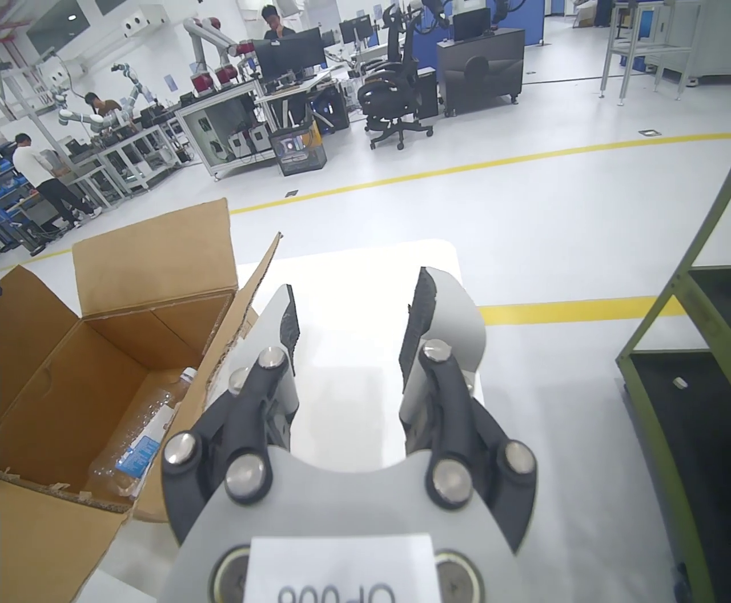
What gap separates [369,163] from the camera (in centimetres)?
246.6

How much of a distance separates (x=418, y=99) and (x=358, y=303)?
2999 mm

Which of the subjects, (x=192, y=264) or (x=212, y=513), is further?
(x=192, y=264)

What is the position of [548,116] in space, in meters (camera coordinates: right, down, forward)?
(1.753, -1.572, 2.226)

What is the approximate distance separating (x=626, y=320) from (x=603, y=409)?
376 mm

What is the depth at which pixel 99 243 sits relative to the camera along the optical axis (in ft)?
1.322

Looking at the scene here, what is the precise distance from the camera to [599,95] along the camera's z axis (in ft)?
7.544

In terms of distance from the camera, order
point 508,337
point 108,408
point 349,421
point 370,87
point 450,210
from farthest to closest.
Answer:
1. point 370,87
2. point 450,210
3. point 508,337
4. point 108,408
5. point 349,421

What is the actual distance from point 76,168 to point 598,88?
6665 mm

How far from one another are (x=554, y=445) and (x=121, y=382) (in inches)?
42.02

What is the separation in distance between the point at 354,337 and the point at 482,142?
2.463 meters

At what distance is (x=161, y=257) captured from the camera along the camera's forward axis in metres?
0.370

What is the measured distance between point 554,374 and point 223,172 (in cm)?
415.8

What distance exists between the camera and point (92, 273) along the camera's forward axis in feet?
1.356

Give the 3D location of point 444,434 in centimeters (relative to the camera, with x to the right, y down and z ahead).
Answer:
(2.2, 3.3, 6.3)

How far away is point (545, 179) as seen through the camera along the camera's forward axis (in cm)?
160.5

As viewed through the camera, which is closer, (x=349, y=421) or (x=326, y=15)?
(x=349, y=421)

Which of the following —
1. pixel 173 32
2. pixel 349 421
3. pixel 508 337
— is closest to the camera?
pixel 349 421

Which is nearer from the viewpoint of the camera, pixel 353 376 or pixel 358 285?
pixel 353 376

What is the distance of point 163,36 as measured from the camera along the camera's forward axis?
4053 millimetres

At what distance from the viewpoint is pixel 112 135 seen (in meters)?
3.755

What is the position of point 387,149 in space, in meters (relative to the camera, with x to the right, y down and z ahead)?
(0.354, -1.388, 2.570)

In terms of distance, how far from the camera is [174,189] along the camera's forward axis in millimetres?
3914
